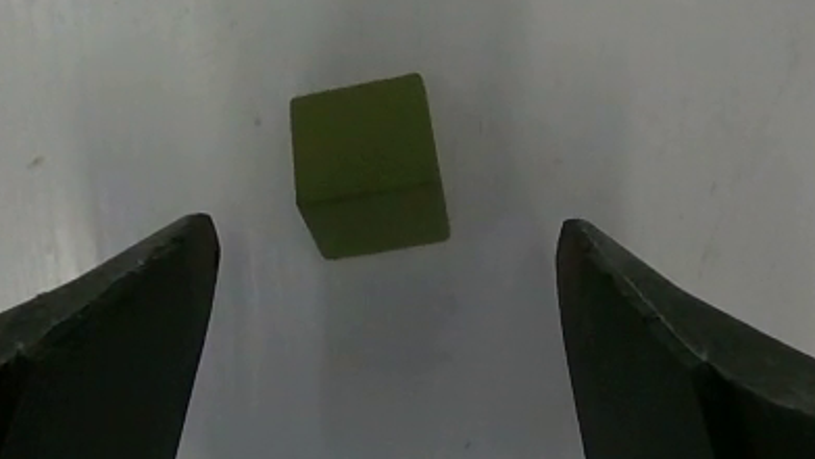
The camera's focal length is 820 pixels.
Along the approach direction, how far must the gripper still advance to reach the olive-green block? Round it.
Around 0.02 metres
